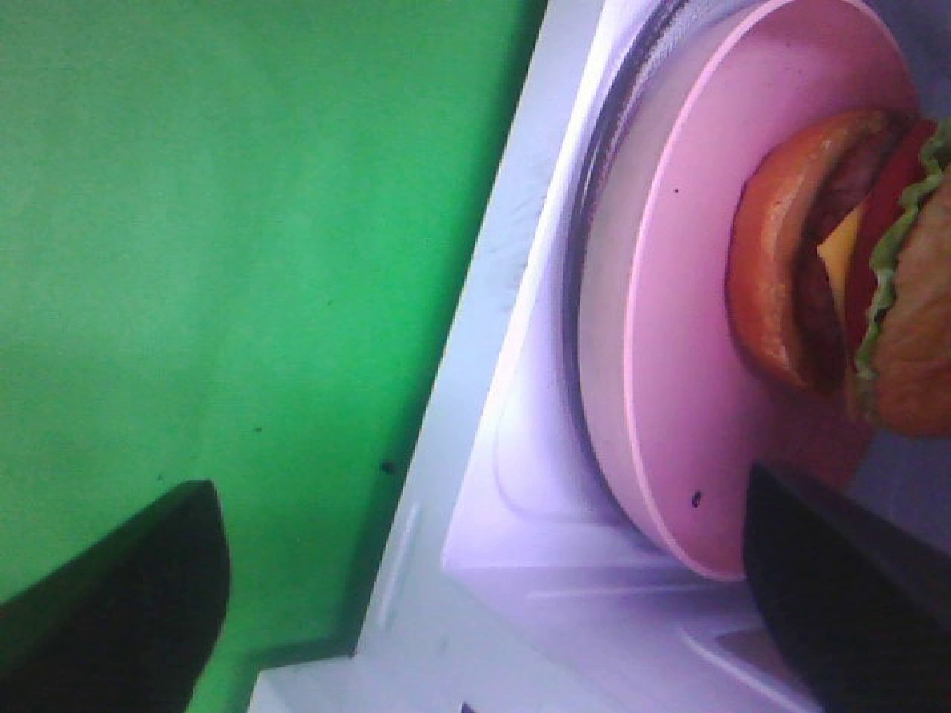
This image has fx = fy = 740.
**What's the remaining forward stroke to the pink plate at (748, 89)? (Unit: millimetres)**
approximately 192 millimetres

**What forward distance along the tool axis separates the fingertips from the burger at (840, 244)? (Unit: millimetres)**
approximately 164 millimetres

**How far do I shift left or right to line up with the burger at (840, 244)? (Unit: millimetres)**
137 millimetres right

**How should I move, left or right, to get my gripper in line with the pink plate at (748, 89)?**
right

**In the wrist cam view, is the pink plate at (748, 89) up or down from where the gripper points, and by how much? (Unit: millimetres)**
56 millimetres up

